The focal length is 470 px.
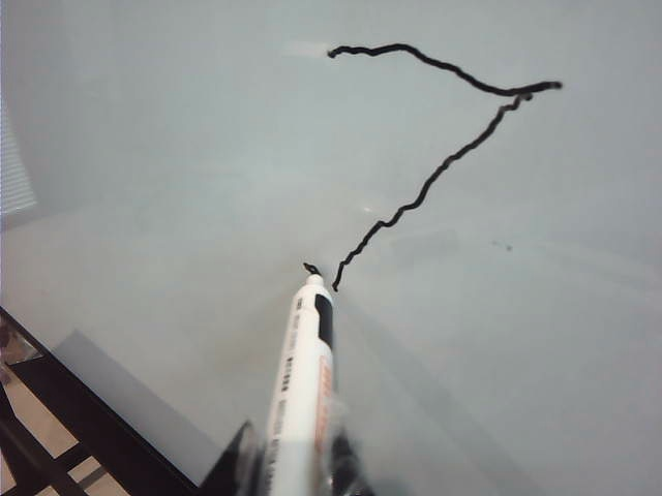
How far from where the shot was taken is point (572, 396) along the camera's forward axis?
143 millimetres

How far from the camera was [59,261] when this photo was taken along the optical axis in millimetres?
369

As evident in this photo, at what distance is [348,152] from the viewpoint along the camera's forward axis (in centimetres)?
16.0

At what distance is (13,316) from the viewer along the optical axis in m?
0.52

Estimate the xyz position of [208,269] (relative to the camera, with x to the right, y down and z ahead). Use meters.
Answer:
(-0.066, 0.012, 0.241)

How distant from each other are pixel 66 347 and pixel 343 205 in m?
0.39

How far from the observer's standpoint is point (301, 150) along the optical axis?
172 millimetres

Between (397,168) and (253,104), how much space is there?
65 mm

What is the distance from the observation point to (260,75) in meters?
0.17

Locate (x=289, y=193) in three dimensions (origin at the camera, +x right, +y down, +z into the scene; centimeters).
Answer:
(-1.9, -2.1, 18.4)

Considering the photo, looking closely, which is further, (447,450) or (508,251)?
(447,450)

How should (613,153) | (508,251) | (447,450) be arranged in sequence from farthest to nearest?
(447,450) > (508,251) > (613,153)

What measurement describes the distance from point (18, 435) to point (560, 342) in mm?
877

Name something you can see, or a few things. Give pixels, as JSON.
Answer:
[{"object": "slim white marker pen", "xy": [302, 397]}]

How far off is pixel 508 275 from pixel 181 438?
0.990 feet

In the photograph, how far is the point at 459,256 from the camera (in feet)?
0.49

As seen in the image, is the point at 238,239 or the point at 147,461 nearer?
the point at 238,239

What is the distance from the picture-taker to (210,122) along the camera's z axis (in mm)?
197
